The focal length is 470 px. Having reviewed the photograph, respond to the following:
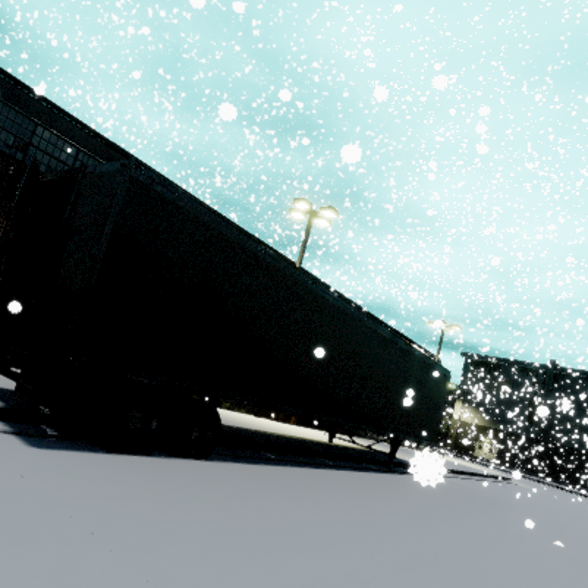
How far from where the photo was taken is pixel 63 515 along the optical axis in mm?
3564

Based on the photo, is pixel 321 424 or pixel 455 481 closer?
pixel 455 481

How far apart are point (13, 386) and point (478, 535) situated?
8.60m

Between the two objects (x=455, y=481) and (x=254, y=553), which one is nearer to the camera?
(x=254, y=553)

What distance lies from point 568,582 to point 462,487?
10664mm

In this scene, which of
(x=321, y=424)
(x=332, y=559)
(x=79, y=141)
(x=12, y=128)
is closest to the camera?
(x=332, y=559)

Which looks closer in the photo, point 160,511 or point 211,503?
point 160,511

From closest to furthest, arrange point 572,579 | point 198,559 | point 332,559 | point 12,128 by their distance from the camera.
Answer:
point 198,559
point 332,559
point 572,579
point 12,128

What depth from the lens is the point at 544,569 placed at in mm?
7025

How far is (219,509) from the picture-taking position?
5.04 meters

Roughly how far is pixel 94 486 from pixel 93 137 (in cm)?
1391

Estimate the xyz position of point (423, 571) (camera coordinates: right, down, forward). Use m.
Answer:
(1.37, 3.01, 5.06)

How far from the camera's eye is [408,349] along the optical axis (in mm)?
14501

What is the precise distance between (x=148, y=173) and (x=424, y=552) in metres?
6.16

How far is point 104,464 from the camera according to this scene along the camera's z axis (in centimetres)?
556

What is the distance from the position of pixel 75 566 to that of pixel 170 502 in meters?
2.03

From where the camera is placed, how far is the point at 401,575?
15.3 feet

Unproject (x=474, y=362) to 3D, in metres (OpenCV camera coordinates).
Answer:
(28.47, 11.37, 77.31)

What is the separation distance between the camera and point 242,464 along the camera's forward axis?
27.8 feet

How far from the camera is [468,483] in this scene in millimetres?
19423

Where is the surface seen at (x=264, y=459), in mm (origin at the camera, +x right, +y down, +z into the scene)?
(-657, 3556, 9794)

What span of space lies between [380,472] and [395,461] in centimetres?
246

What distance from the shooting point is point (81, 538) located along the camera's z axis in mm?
3234
